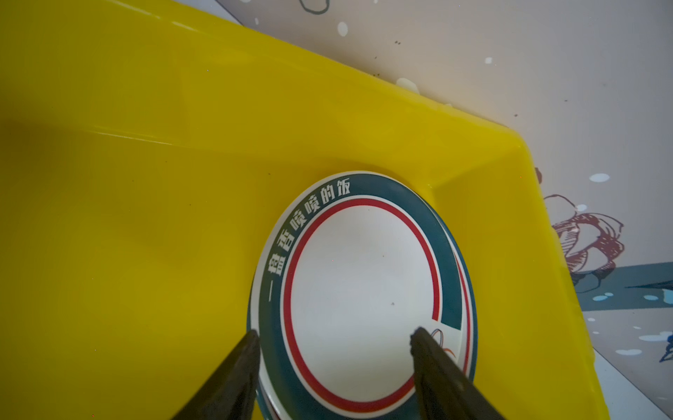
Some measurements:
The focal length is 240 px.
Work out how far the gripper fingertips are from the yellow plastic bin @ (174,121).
15 cm.
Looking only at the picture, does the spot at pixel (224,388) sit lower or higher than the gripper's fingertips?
Lower.
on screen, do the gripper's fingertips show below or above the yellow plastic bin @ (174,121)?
Below.
